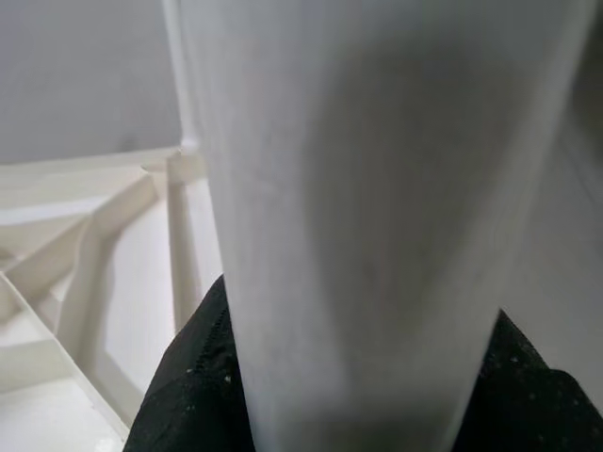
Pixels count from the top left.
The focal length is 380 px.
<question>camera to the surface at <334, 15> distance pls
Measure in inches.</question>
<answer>2.5 in</answer>
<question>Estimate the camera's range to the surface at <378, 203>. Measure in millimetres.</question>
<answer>68 mm</answer>
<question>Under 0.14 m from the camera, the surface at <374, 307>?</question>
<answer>yes</answer>
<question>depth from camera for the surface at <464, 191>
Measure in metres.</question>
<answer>0.076 m</answer>
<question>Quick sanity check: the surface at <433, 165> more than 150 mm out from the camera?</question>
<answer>no</answer>
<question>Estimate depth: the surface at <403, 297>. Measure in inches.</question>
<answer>2.8 in</answer>
